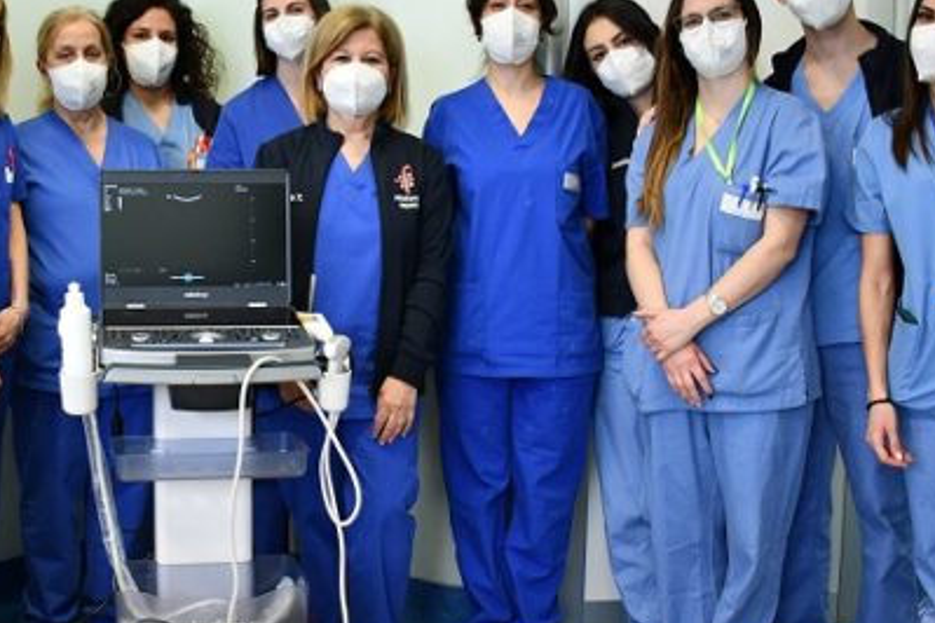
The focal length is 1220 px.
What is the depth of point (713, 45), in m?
2.405
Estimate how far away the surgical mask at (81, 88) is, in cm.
298.0
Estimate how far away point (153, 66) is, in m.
3.167
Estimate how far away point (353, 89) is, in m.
2.647
